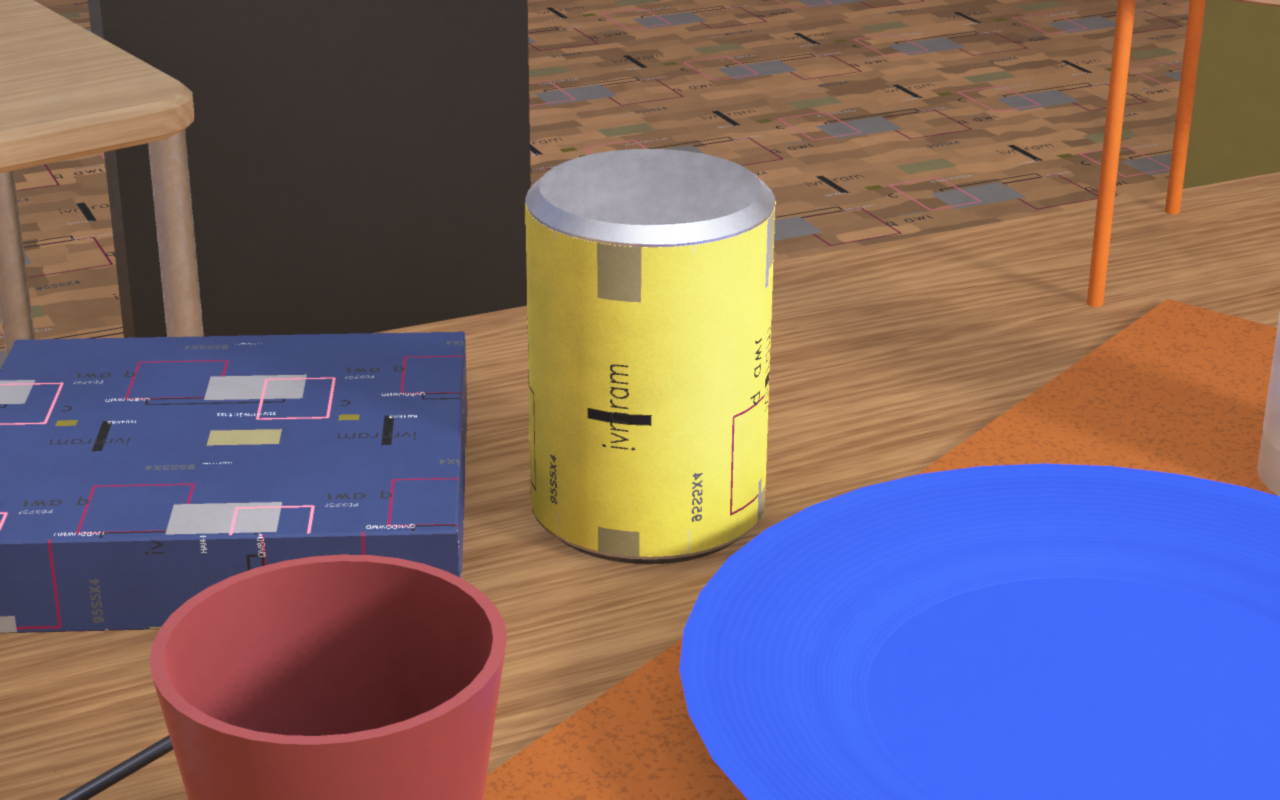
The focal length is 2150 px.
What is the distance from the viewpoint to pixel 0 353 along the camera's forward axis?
228.8 centimetres

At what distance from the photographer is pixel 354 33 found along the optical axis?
6.711 ft

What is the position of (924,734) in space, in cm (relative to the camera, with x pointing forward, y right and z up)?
(56.3, 7.4, -8.7)

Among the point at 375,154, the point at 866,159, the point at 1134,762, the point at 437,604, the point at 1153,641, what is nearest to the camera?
the point at 437,604

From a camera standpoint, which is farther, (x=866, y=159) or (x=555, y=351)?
(x=866, y=159)

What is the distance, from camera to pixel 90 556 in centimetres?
60.7

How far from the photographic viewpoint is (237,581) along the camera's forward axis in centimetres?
48.7

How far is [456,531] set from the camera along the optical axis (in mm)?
611

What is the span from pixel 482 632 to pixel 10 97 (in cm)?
122.5

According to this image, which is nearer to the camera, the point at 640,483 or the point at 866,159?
the point at 640,483

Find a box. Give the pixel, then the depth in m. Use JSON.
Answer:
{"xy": [219, 465], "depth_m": 0.646}

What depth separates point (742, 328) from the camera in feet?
2.064

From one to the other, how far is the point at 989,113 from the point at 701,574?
2482 mm

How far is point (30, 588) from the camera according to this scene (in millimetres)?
610

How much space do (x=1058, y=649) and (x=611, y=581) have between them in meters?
0.134

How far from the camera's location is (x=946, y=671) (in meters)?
0.590

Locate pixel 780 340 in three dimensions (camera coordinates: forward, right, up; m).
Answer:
(0.805, 0.053, 0.022)

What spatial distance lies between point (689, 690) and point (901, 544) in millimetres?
108
